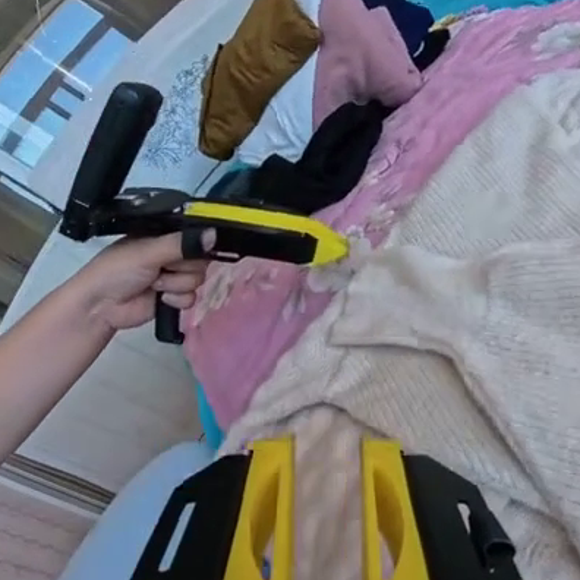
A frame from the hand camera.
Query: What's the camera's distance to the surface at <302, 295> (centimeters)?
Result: 41.4 cm.
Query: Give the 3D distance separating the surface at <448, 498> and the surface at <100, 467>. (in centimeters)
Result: 168.5 cm.
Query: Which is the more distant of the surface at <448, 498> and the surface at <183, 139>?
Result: The surface at <183, 139>.
